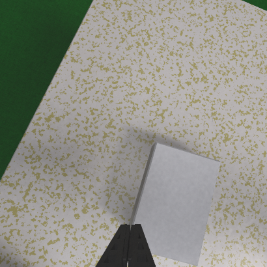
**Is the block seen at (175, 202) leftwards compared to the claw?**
Nope

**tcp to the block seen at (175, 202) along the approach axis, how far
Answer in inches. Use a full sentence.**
Ignoring sideways offset, the block seen at (175, 202) is ahead of the fingertips along the tool axis by 1.5 in.

